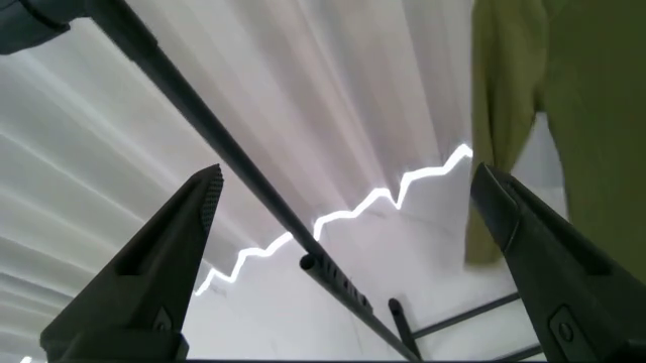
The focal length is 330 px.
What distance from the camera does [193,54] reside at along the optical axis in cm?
83.2

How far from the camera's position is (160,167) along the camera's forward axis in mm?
1027

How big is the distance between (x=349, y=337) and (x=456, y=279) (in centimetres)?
40.5

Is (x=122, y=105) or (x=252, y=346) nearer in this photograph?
(x=122, y=105)

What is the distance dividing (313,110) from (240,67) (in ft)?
0.833

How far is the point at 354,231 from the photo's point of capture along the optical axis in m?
1.349

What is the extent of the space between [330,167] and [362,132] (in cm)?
18.5

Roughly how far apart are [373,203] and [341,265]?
1.001 feet

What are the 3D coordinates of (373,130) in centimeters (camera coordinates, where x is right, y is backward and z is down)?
(18.3, -112.0, -17.9)

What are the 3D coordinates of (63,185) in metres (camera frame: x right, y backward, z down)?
(-0.768, -0.965, 0.006)

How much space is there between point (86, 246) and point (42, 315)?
1.616 ft

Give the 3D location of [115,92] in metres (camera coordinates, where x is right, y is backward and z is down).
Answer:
(-0.527, -0.834, -0.234)

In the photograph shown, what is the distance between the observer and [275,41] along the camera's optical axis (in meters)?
0.851

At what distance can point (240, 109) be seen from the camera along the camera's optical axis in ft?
3.179

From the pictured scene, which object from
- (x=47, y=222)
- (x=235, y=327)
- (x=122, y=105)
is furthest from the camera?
(x=235, y=327)

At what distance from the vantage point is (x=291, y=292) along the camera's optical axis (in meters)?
1.290

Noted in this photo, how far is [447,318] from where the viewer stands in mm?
1018

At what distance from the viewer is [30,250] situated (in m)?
1.096

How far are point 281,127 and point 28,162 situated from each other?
2.319ft

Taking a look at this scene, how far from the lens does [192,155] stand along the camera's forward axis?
102.4 cm

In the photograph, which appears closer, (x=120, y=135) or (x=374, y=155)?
(x=120, y=135)

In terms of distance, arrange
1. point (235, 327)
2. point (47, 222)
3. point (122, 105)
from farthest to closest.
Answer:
point (235, 327) > point (47, 222) > point (122, 105)

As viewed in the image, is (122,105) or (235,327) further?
(235,327)
